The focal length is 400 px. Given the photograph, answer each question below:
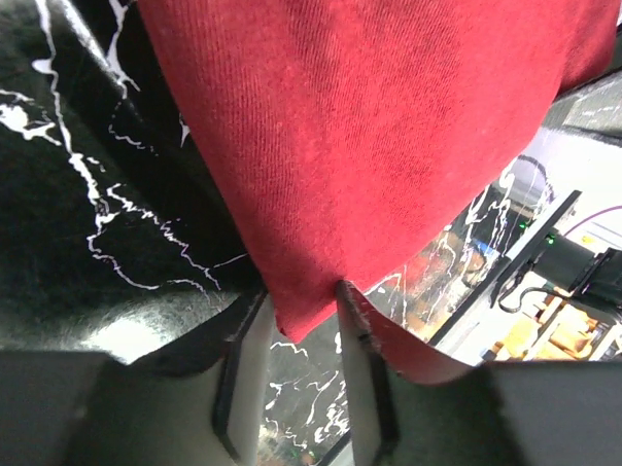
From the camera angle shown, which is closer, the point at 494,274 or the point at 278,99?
the point at 278,99

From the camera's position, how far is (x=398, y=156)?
13.3 cm

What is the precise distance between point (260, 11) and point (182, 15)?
0.050 feet

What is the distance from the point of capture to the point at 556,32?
0.160 metres

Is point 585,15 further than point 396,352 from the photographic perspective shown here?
Yes

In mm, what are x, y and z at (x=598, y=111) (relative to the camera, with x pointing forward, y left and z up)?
(187, -135, 57)

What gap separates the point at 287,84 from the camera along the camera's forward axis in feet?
0.294

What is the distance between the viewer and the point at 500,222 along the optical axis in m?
0.365

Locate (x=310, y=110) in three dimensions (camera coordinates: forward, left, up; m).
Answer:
(0.099, 0.000, 0.030)

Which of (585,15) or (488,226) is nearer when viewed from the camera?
(585,15)

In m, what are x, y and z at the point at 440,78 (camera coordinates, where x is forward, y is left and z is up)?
(0.124, -0.040, 0.048)

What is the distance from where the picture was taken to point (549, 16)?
5.93 inches

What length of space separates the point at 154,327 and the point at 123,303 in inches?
0.68

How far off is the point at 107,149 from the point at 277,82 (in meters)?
0.039

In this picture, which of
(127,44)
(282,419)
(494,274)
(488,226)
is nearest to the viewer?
(127,44)

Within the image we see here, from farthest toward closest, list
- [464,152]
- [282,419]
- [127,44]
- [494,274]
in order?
[494,274]
[282,419]
[464,152]
[127,44]

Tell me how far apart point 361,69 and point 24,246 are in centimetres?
8.9

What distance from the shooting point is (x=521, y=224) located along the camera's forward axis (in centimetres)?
43.6

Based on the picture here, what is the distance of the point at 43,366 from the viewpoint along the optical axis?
1.30 inches

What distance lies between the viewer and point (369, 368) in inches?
2.61

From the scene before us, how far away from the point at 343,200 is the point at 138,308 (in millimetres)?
68

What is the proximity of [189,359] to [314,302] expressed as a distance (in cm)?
7.6

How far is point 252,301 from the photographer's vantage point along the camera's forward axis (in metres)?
0.112
